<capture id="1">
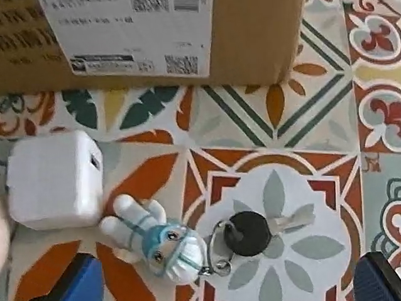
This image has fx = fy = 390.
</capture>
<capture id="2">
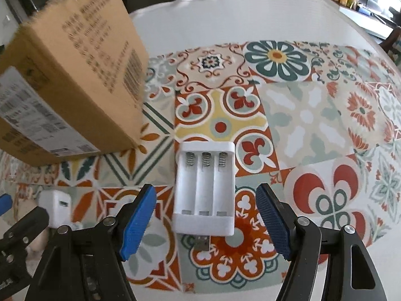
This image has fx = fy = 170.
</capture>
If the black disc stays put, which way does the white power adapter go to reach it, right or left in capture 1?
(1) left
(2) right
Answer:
(2) right
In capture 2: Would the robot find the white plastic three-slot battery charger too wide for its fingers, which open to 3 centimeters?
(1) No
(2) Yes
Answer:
(2) Yes
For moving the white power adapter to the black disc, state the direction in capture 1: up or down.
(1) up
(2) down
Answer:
(2) down
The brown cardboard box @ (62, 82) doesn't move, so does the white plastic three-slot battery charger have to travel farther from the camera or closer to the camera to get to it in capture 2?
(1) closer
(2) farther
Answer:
(1) closer
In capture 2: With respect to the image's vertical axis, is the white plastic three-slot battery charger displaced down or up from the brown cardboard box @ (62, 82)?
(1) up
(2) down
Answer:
(2) down
